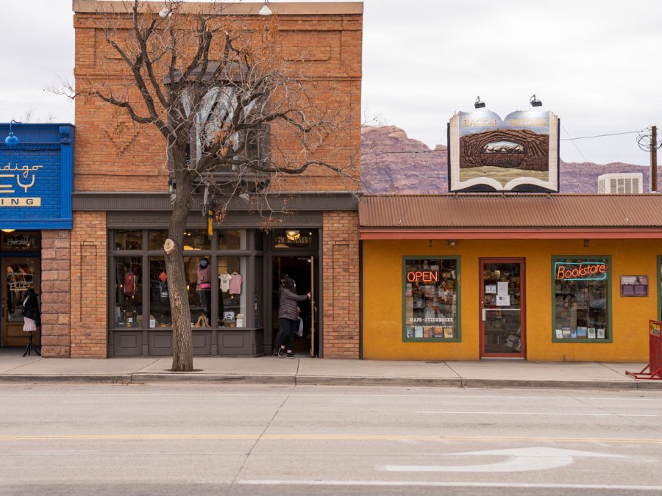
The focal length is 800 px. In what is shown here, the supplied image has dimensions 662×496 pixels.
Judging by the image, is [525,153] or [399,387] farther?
[525,153]

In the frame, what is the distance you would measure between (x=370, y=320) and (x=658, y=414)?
7643 millimetres

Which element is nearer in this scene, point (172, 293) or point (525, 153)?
point (172, 293)

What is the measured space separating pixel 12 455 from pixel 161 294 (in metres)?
10.1

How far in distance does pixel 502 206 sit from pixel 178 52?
8018mm

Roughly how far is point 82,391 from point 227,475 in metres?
7.30

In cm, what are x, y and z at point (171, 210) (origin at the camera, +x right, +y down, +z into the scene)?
(-360, -85, 1785)

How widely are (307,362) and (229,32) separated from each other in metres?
7.45

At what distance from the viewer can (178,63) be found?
18.1m

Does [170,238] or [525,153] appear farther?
[525,153]

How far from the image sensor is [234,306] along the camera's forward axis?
60.6 feet

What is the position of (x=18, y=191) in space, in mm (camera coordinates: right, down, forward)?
(-7133, -1294, 17898)

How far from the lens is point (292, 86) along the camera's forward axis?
59.2ft

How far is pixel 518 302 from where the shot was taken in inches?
732

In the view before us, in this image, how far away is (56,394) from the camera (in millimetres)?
13332

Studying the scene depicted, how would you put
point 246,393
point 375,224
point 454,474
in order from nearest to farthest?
point 454,474, point 246,393, point 375,224

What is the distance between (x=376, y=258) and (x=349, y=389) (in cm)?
453

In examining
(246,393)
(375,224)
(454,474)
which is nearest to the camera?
(454,474)

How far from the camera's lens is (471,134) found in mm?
18668

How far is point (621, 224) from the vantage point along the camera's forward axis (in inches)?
697

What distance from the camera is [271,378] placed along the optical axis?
15.5 metres

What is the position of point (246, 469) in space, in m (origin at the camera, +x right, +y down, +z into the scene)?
(-0.83, 2.16, 7.72)

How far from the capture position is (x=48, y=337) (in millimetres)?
17977
